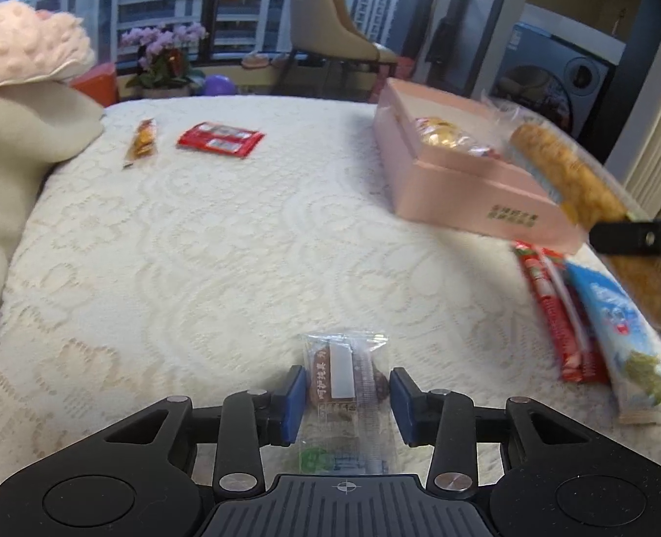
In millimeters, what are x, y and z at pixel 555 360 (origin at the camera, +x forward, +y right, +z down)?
(204, 150, 60)

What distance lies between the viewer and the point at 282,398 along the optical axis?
0.331 feet

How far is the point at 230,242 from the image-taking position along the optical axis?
0.23 metres

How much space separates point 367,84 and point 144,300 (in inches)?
89.31

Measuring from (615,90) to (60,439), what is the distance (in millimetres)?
1698

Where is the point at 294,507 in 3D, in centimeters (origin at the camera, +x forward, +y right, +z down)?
(5.2, -0.7, 4.0)

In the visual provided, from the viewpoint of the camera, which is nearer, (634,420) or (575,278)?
(634,420)

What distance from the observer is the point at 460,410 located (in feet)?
0.28

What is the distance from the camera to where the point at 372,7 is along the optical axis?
2045 mm

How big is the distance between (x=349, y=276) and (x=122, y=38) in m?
1.80

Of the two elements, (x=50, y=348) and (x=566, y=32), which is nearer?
(x=50, y=348)

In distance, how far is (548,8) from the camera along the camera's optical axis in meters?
1.20

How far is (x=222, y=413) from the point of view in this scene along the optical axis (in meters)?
0.09

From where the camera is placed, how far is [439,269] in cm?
24.6

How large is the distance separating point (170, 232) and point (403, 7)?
2.57m

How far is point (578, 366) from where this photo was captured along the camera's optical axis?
19.1 centimetres

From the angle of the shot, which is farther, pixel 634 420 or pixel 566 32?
pixel 566 32

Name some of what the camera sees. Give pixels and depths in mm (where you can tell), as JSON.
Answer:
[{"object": "counter", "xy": [198, 259], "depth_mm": 211}, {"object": "small cake pack", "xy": [344, 376], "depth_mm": 140}, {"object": "blue pack", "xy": [622, 337]}, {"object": "small orange snack", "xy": [142, 140], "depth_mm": 279}, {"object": "red packet", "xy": [220, 138], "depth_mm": 319}]
